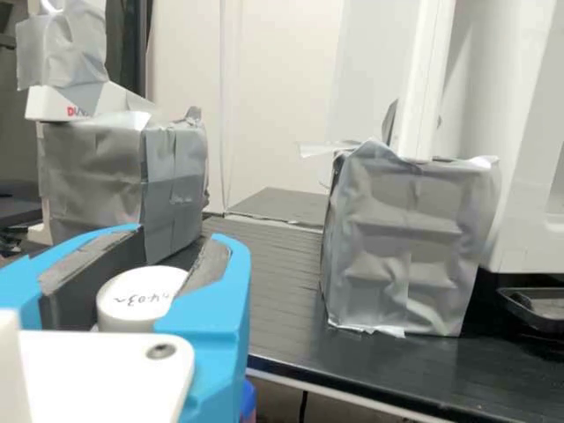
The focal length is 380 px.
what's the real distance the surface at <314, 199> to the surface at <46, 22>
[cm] 38 centimeters
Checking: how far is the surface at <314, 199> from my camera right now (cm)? 56 centimeters
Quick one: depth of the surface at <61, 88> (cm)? 29 centimeters
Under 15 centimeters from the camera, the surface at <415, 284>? No
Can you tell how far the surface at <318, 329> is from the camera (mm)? 250 millimeters
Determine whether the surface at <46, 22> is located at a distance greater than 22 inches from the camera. No
